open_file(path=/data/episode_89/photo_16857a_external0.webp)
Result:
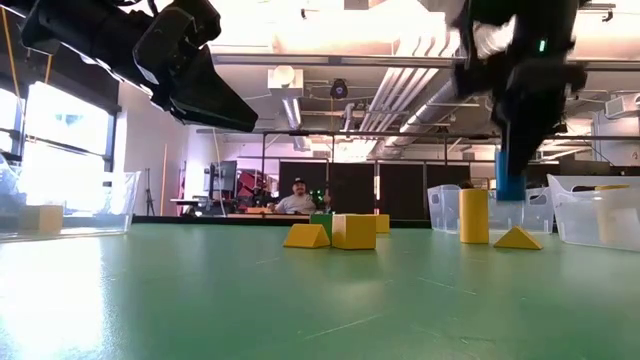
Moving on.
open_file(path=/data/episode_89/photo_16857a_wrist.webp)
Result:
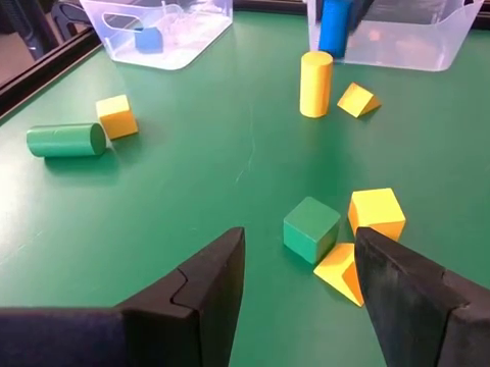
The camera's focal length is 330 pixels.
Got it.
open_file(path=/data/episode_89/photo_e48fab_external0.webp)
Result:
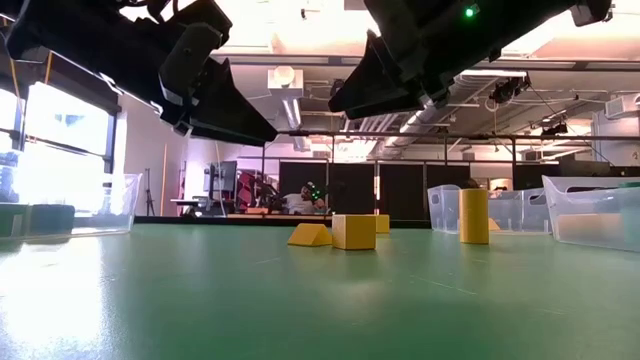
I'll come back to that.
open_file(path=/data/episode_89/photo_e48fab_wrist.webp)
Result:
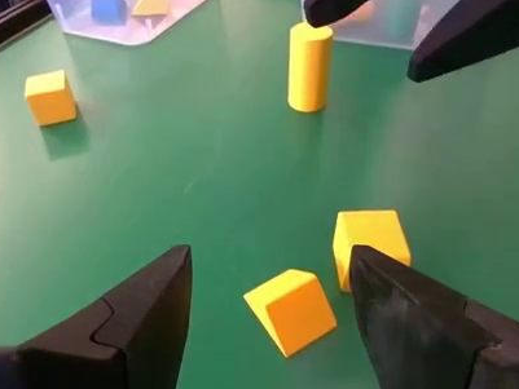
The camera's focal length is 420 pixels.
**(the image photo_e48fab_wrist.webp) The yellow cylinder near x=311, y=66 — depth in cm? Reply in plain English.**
30.6 cm.

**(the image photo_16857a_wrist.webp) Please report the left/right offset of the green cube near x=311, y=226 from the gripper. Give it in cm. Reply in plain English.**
My estimate is 1.5 cm right.

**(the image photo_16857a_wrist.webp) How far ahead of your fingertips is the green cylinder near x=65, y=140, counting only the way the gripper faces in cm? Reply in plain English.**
Roughly 21.0 cm.

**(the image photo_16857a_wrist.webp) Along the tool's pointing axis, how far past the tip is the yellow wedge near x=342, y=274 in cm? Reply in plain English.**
Estimated 8.5 cm.

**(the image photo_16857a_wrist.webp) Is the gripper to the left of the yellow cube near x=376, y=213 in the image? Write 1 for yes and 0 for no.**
1

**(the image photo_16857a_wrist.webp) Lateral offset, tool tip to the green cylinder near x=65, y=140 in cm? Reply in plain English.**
20.8 cm left, more or less.

